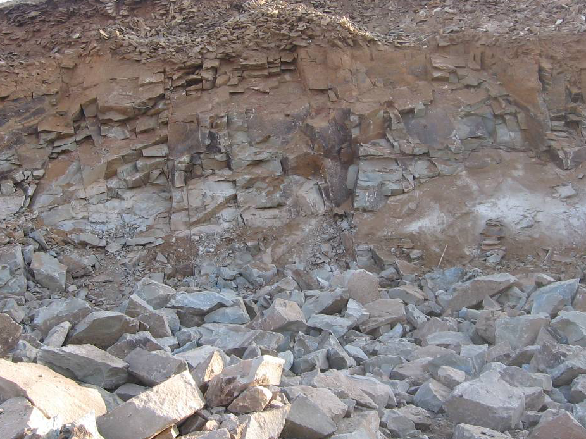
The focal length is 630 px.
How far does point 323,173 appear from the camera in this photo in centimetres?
923

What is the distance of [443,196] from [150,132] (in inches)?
173

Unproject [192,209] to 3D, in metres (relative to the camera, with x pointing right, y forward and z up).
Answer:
(-1.43, 8.99, 0.14)

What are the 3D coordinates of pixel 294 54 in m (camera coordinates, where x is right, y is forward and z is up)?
(0.02, 9.62, 2.54)

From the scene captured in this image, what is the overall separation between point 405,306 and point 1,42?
763cm

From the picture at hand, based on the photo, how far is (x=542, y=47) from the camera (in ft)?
31.3

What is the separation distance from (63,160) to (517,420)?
7.25 meters

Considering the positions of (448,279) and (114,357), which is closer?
(114,357)

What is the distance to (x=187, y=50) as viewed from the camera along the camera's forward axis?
9612mm

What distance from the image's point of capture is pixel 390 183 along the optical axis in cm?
904

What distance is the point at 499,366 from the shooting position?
17.4 feet

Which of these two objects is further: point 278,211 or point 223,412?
point 278,211

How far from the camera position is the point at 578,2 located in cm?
1009

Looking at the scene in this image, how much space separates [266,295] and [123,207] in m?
2.81

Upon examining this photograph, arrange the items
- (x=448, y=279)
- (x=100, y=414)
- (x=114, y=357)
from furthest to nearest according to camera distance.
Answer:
(x=448, y=279), (x=114, y=357), (x=100, y=414)

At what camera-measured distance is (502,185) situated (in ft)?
29.6

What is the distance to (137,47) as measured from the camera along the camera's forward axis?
9637mm

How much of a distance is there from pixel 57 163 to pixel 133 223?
59.7 inches

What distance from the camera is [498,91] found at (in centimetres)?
952

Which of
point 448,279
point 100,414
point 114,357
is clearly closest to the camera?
point 100,414

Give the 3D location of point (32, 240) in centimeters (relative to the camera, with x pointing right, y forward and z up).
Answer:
(-352, 852, -28)

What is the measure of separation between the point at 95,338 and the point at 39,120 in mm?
5176
